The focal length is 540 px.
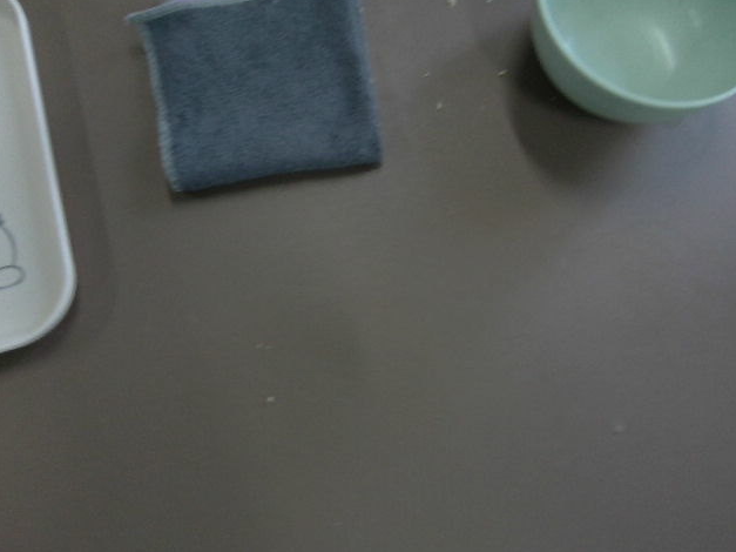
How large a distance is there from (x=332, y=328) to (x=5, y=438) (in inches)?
6.98

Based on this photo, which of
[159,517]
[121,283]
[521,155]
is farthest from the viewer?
[521,155]

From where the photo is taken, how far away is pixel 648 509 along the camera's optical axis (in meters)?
0.288

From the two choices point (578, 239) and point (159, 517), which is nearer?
point (159, 517)

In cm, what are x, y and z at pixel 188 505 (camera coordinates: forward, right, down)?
(27.8, -9.2, 11.7)

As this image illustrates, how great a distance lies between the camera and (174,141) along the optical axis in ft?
1.013

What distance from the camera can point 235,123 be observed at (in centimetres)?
31.3

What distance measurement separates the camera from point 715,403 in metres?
0.301

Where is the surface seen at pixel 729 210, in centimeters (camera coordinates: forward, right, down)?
(32.5, 21.8, -3.9)

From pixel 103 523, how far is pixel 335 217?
7.81 inches

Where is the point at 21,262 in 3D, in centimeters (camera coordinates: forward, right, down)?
(29.6, -18.9, -0.7)

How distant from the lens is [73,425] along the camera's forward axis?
283 millimetres

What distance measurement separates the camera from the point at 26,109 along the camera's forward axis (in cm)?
31.3

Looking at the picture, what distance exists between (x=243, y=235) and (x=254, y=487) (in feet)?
0.444

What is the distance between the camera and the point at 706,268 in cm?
31.6

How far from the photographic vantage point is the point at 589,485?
0.289 meters

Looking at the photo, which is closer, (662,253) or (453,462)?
(453,462)

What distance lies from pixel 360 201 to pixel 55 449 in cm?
20.8

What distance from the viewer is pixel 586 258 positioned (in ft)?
1.030

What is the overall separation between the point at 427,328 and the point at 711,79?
8.56 inches

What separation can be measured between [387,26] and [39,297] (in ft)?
0.842

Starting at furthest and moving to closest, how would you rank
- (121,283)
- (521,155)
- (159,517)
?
1. (521,155)
2. (121,283)
3. (159,517)

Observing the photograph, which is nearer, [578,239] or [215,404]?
[215,404]
